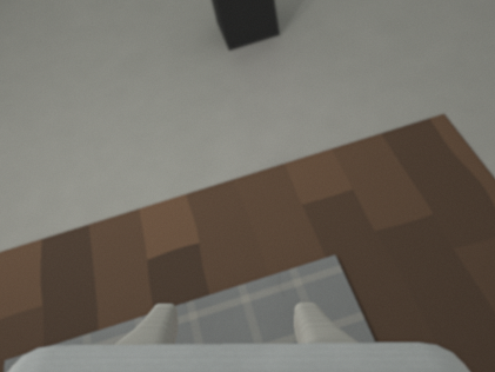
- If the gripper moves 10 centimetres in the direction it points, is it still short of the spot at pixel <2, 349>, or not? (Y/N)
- Y
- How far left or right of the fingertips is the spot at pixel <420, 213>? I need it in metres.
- right 0.128 metres
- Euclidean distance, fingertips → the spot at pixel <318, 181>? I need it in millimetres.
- 286 millimetres
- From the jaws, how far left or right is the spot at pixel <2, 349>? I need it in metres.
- left 0.156 metres
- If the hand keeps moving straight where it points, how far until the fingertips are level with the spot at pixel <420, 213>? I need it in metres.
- 0.238 metres
